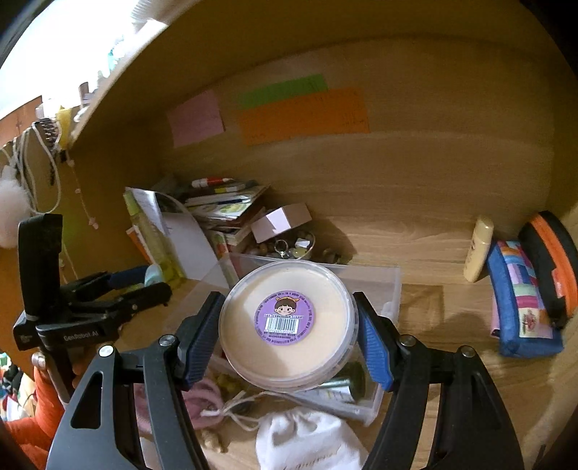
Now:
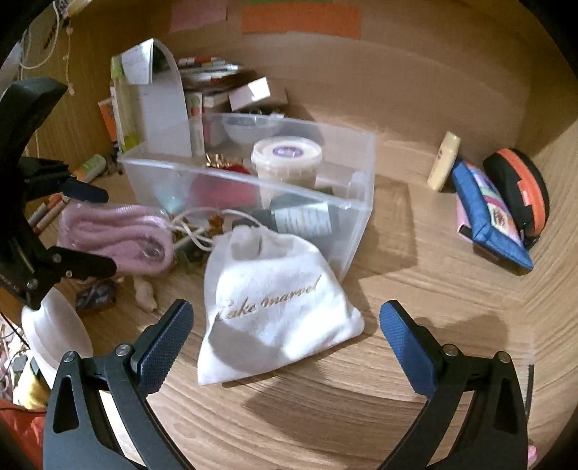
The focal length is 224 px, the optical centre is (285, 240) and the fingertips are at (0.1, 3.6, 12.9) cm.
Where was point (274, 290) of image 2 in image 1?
[305, 459]
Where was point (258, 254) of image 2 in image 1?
[293, 433]
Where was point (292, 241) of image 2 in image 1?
[320, 418]
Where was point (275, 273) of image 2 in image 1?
[305, 450]
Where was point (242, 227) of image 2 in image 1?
[279, 415]
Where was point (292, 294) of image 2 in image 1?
[318, 459]
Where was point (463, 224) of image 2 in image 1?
[496, 328]
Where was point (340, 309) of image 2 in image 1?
[356, 461]
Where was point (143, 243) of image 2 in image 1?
[199, 403]
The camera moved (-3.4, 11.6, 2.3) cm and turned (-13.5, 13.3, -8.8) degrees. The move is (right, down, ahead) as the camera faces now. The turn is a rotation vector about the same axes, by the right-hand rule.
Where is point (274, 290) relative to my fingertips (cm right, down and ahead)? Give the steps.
In image 1: (305, 459)
Lens distortion: too large to triangulate
Estimated depth ≈ 12.4 cm
Right of the camera = (x − centre x) × depth / focal length = (274 − 285) × 12.4 / 224 = -0.6 cm
Down from the camera = (y − centre y) × depth / focal length = (290 − 240) × 12.4 / 224 = 2.8 cm
Offset = (right, down, depth) − fingertips = (-0.6, 2.8, 12.4) − (0.1, 3.6, 12.9) = (-0.7, -0.8, -0.5) cm
Between the fingers? yes
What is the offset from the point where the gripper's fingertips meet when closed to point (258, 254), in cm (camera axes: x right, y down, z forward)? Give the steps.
In image 1: (293, 433)
Lens distortion: too large to triangulate
Estimated depth ≈ 13.5 cm
Right of the camera = (x − centre x) × depth / focal length = (258 − 285) × 13.5 / 224 = -1.6 cm
Down from the camera = (y − centre y) × depth / focal length = (254 − 240) × 13.5 / 224 = 0.8 cm
Offset = (right, down, depth) − fingertips = (-1.6, 0.8, 13.5) − (0.1, 3.6, 12.9) = (-1.7, -2.8, 0.6) cm
Between the fingers? no
